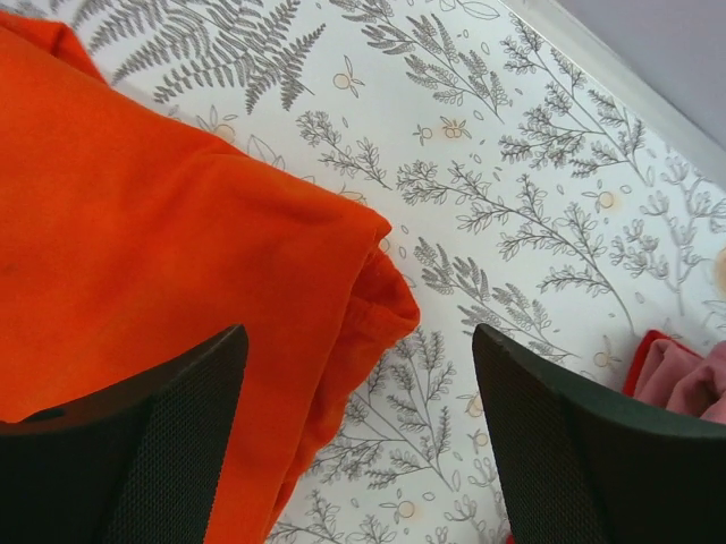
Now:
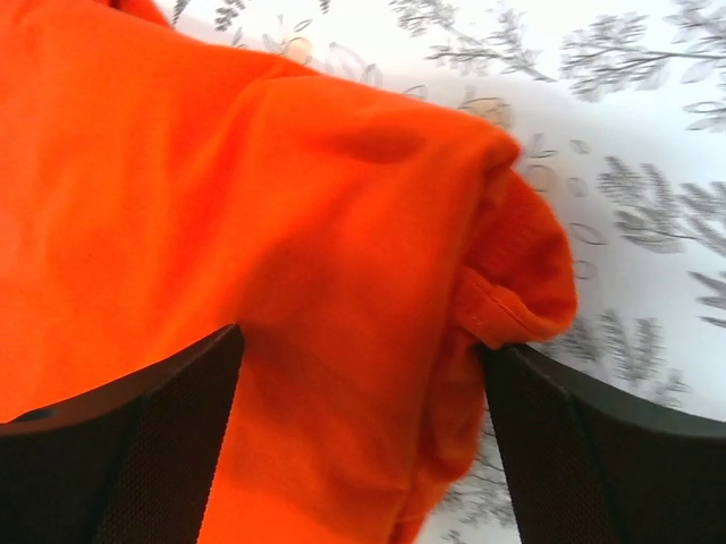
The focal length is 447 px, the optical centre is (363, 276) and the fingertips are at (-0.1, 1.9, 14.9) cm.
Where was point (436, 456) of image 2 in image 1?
[317, 427]
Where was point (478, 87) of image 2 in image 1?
[349, 185]
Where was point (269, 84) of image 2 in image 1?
[216, 158]
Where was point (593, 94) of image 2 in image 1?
[413, 201]
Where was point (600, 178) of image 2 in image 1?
[415, 249]
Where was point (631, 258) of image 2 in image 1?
[429, 296]
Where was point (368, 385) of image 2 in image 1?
[276, 373]
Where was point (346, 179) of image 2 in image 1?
[277, 231]
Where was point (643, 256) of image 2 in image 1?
[435, 295]
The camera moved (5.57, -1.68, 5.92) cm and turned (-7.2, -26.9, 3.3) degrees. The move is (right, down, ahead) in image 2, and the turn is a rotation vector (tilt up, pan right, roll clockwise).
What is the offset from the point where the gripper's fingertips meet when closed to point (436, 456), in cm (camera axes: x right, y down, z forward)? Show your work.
In image 1: (317, 427)
Lens distortion: small
With the camera's turn undone = (317, 427) rotated by (7.2, 26.9, -3.3) degrees = (541, 370)
Parallax in x = 541 - 436 = 105 px
Pixels from centre = 541 - 363 = 178 px
Depth = (focal length * move right - pixels from centre * move ahead) / parallax = (447 * 5.57 - 178 * 5.92) / 105 = (2489.79 - 1053.76) / 105 = 1436.03 / 105 = 13.7 cm
Right of the camera = (x - centre x) * depth / focal length = (436 - 363) * 13.7 / 447 = 2.2 cm
Down from the camera = (y - centre y) * depth / focal length = (456 - 276) * 13.7 / 447 = 5.5 cm
From the fingertips = (right, down, depth) - fingertips = (2.2, 5.5, 13.7) - (-0.1, 1.9, 14.9) = (2.3, 3.6, -1.2) cm
Between the fingers? maybe
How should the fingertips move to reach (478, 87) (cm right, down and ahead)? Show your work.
In image 1: (349, 185)
Lens distortion: small
With the camera's turn undone = (349, 185) rotated by (7.2, 26.9, -3.3) degrees = (568, 105)
Parallax in x = 568 - 478 = 90 px
Pixels from centre = 568 - 363 = 205 px
Depth = (focal length * move right - pixels from centre * move ahead) / parallax = (447 * 5.57 - 205 * 5.92) / 90 = (2489.79 - 1213.6) / 90 = 1276.19 / 90 = 14.2 cm
Right of the camera = (x - centre x) * depth / focal length = (478 - 363) * 14.2 / 447 = 3.7 cm
Down from the camera = (y - centre y) * depth / focal length = (87 - 276) * 14.2 / 447 = -6.0 cm
From the fingertips = (right, down, depth) - fingertips = (3.7, -6.0, 14.2) - (-0.1, 1.9, 14.9) = (3.8, -7.9, -0.7) cm
Between the fingers? no
